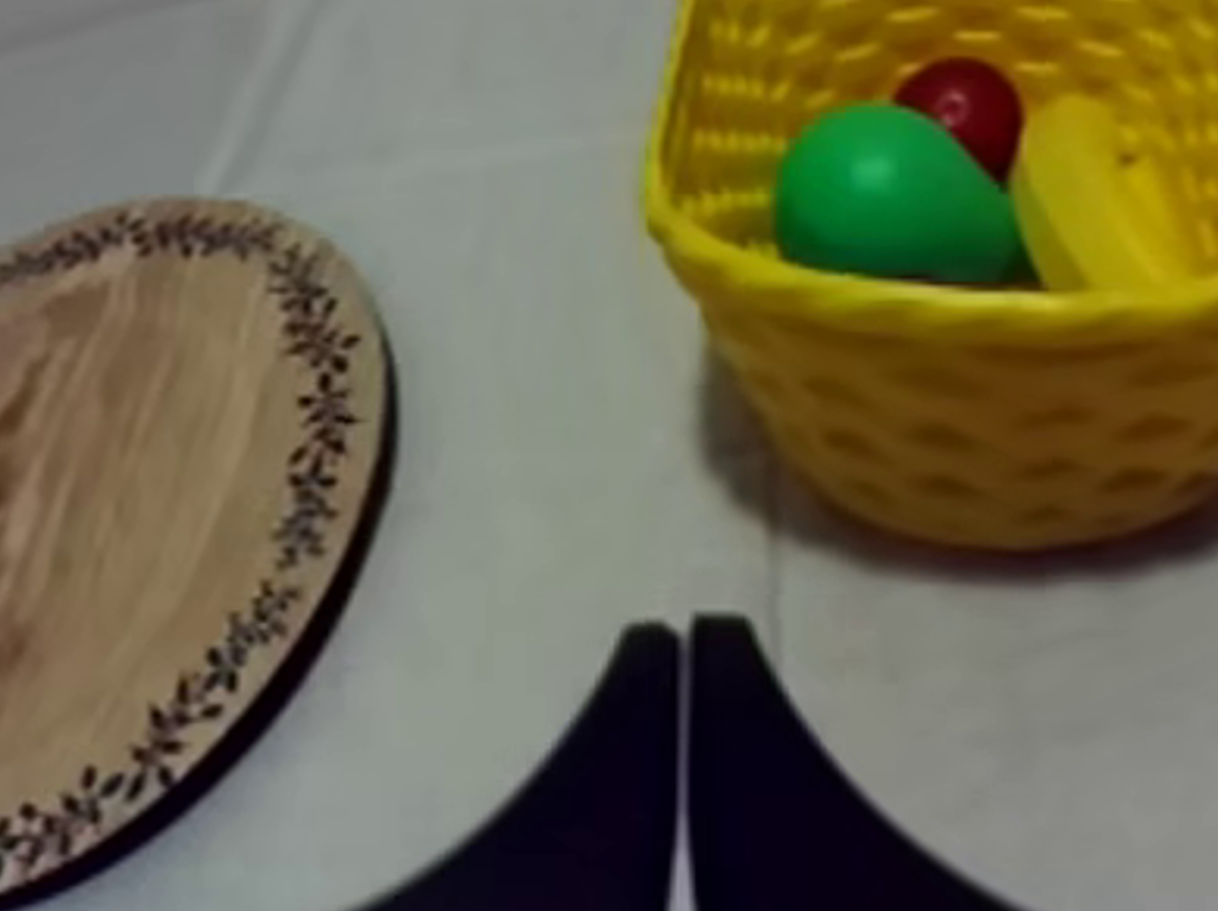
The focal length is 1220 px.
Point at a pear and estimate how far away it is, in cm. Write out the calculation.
Location: (890, 195)
Edges: (771, 194), (1009, 194)
Size in pixels = 1009 - 771 = 238 px
Physical size ≈ 7.0 cm
Distance = focal length * physical size / size in pixels = 1220 * 7.0 / 238 = 35.9 cm
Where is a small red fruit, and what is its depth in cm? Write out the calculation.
Location: (969, 104)
Edges: (926, 69), (1016, 141)
Size in pixels = sqrt((1016 - 926)^2 + (141 - 69)^2) = 115 px
Physical size ≈ 3.8 cm
Distance = focal length * physical size / size in pixels = 1220 * 3.8 / 115 = 40.3 cm
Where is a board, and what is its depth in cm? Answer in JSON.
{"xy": [17, 546], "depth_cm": 35.0}
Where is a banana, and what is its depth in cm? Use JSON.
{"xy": [1088, 195], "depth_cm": 37.4}
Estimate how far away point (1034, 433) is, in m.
0.263
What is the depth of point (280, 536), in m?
0.329
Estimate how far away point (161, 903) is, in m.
0.265
